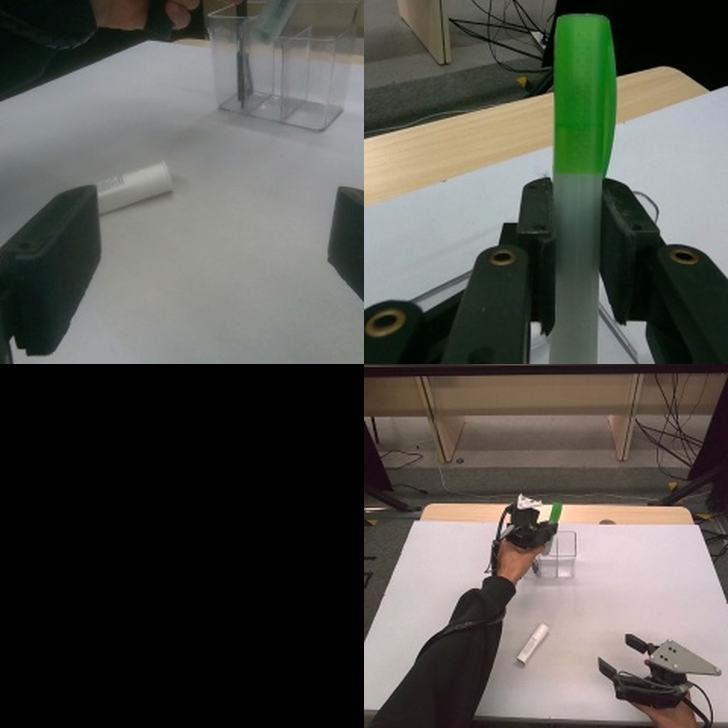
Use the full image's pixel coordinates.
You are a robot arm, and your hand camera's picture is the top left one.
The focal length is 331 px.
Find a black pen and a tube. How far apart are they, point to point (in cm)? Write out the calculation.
Black pen: pixel (242, 71), depth: about 33.5 cm
Tube: pixel (132, 186), depth: about 25.8 cm
Difference across the image: about 15.1 cm
Depth difference = 33.5 - 25.8 = 7.7 cm
Straight-line distance = sqrt(difference across the image^2 + depth difference^2) = sqrt(15.1^2 + 7.7^2) = 16.9 cm
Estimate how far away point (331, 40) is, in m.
0.27
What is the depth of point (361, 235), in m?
0.09
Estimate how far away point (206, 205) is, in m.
0.26
